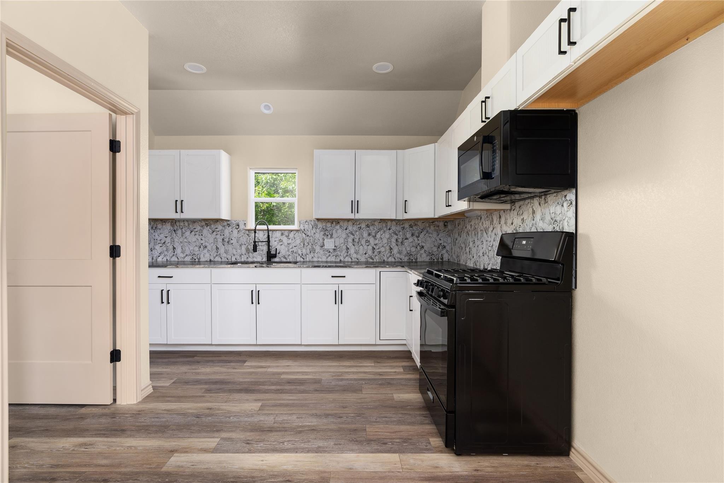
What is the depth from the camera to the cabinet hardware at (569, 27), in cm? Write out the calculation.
Opposite edges: (571, 7), (571, 46)
Physical size across the line of sight: about 14.7 cm
Apparent size = 46 - 7 = 39 px
Focal length: about 340 px
Depth = focal length * physical size / apparent size = 340 * 14.7 / 39 = 128.2 cm
